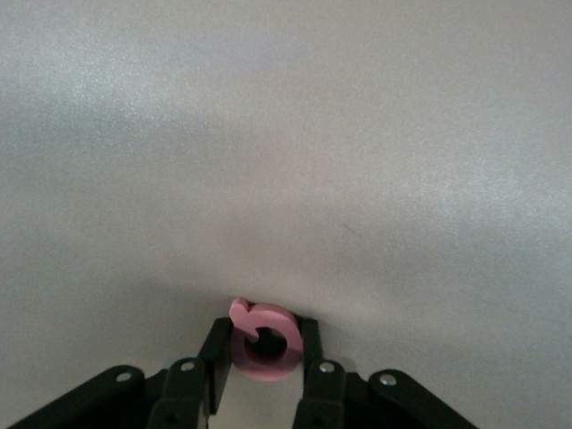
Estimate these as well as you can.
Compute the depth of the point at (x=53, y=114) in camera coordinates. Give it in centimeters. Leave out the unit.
14.4
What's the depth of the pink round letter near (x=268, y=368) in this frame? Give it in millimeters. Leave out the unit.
149
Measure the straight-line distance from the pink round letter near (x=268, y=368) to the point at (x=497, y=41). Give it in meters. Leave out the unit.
0.163
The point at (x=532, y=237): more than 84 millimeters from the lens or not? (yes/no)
yes
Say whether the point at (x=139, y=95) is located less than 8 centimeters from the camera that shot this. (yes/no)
no
